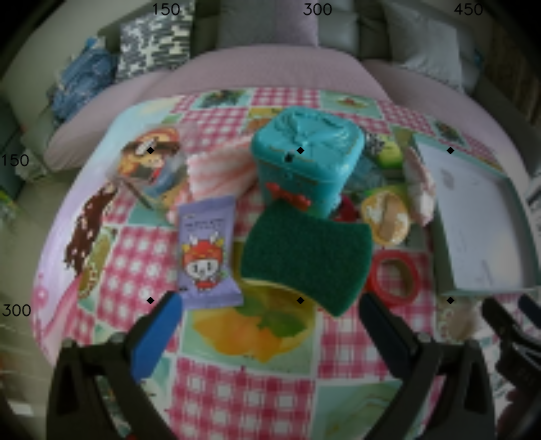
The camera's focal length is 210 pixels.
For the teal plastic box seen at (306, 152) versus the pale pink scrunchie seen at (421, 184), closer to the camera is the teal plastic box.
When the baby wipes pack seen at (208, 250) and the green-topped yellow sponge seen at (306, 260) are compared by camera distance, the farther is the baby wipes pack.
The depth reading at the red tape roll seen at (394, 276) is 17.3 cm.
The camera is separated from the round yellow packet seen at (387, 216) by 15.9 cm.
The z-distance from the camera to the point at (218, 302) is 16.5 cm.
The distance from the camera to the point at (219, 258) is 17.1 cm.
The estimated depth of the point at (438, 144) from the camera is 22.4 cm.
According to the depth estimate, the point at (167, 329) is 8.5 cm from the camera.
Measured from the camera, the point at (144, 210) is 22.8 cm away.
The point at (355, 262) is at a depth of 13.9 cm.
